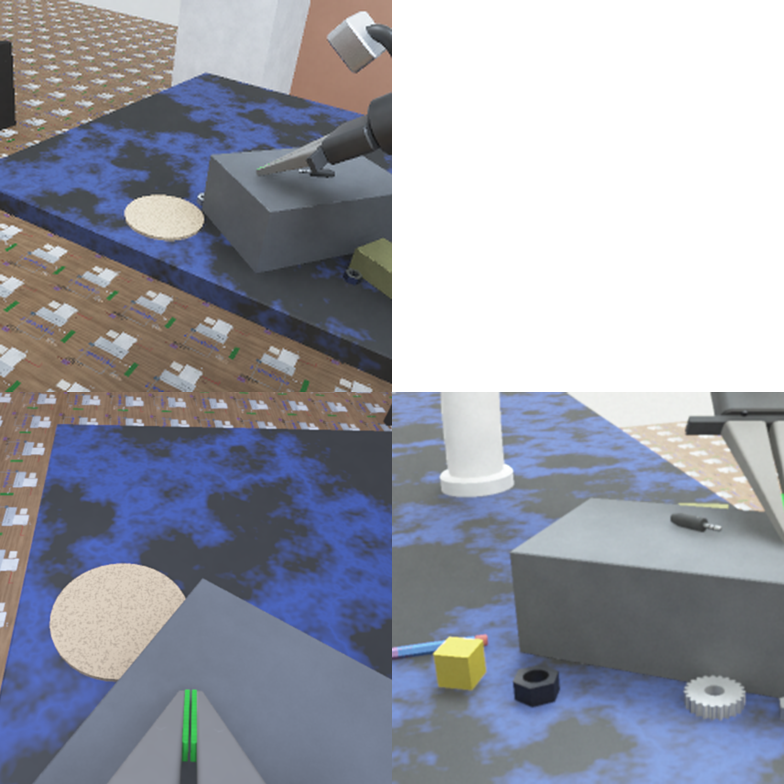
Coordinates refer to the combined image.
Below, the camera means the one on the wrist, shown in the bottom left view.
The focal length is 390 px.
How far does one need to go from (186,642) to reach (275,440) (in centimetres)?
31.9

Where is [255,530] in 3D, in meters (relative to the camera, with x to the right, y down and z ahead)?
(0.050, -0.049, 0.331)

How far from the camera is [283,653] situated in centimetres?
17.2

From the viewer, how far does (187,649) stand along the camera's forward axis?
6.62 inches

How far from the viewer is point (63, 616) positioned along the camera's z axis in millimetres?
255

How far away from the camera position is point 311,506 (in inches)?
14.02

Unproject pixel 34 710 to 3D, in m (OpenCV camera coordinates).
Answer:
(-0.092, 0.070, 0.219)

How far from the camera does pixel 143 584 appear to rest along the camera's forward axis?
0.278 metres

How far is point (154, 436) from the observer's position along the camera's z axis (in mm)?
404

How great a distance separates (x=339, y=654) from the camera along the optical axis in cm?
17.4

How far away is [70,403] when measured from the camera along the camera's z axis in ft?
6.121
